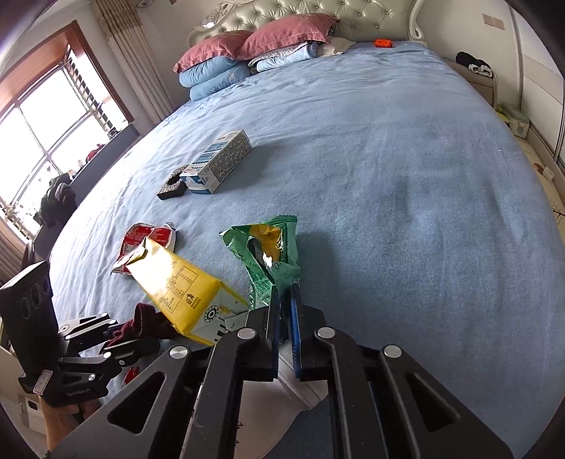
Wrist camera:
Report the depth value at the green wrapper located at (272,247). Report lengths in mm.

153 millimeters

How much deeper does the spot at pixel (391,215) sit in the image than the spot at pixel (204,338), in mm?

47 millimeters

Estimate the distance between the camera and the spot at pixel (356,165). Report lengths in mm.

215 millimeters

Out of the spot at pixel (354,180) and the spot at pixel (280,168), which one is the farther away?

The spot at pixel (280,168)

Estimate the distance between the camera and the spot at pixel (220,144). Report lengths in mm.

299 millimeters

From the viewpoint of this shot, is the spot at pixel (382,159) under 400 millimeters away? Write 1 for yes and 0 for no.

1

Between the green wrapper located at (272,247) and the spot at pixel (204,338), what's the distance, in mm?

77 millimeters

